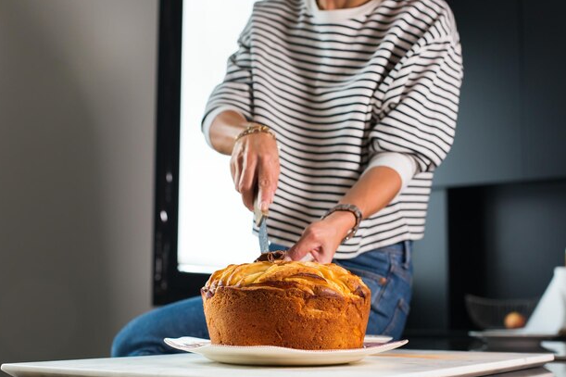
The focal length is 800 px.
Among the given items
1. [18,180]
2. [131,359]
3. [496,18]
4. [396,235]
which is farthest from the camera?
[496,18]

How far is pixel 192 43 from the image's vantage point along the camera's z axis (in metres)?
2.79

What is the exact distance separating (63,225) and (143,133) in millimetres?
446

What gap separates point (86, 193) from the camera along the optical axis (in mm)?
2323

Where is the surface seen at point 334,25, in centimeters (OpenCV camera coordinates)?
(10, -31, 151)

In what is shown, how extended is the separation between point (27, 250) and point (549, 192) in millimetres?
2304

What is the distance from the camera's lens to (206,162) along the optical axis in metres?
2.82

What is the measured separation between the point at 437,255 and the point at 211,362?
2.93 meters

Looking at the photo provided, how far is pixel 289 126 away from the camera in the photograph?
1499mm

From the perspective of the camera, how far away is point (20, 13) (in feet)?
7.04

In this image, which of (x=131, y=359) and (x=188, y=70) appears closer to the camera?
(x=131, y=359)

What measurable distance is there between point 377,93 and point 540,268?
7.80ft

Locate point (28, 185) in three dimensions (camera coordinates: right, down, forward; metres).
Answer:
(-0.68, -0.01, 2.13)

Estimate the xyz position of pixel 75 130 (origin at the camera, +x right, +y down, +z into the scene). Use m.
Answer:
(-0.59, -0.17, 2.28)

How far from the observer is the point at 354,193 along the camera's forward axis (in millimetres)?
1194

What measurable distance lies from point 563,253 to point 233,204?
150cm

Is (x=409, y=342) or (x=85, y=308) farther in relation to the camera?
(x=409, y=342)

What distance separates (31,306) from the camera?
2.15 m

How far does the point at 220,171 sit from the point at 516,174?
4.11 feet

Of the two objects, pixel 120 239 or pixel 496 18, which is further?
pixel 496 18

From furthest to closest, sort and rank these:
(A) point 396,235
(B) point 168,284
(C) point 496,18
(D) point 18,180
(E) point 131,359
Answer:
1. (C) point 496,18
2. (B) point 168,284
3. (D) point 18,180
4. (A) point 396,235
5. (E) point 131,359

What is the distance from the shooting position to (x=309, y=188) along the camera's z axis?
57.0 inches

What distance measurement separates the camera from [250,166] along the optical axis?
1.14m
